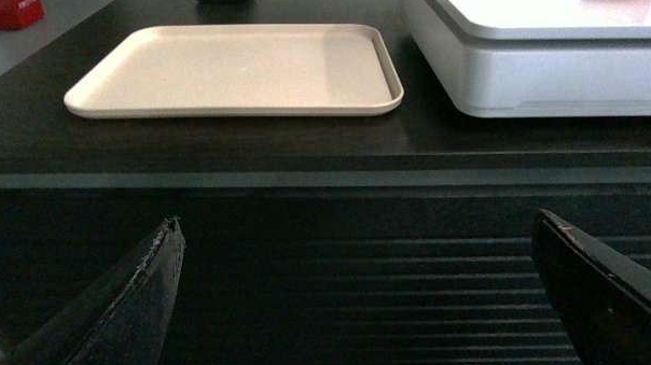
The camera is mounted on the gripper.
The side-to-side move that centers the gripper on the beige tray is 3.8 inches to the left.
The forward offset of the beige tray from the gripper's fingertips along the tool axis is 14.4 inches.
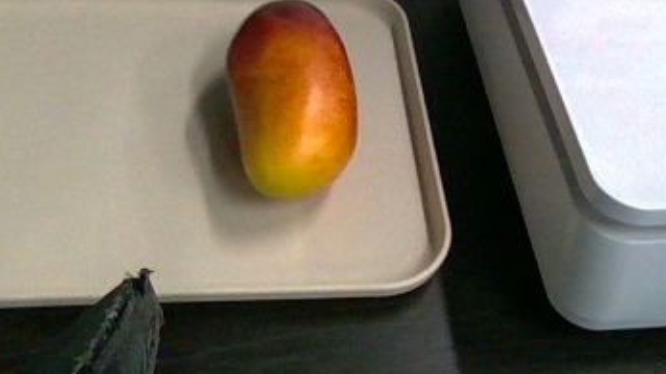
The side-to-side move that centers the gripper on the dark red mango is 2.1 inches to the left.
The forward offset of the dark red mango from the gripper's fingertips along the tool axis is 9.0 inches.
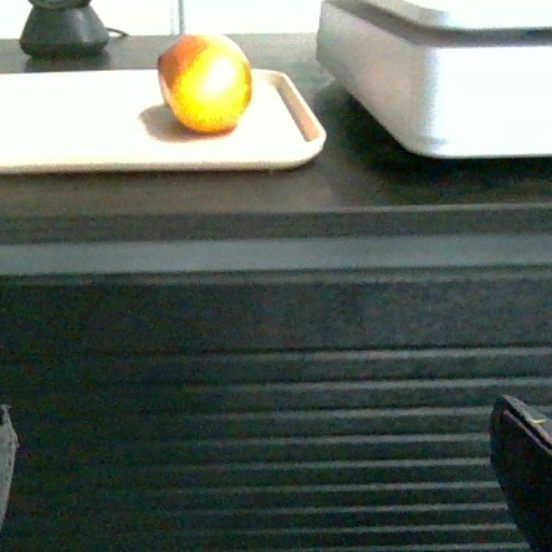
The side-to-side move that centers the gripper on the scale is 5.5 inches to the right.
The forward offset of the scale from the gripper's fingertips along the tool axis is 8.7 inches.
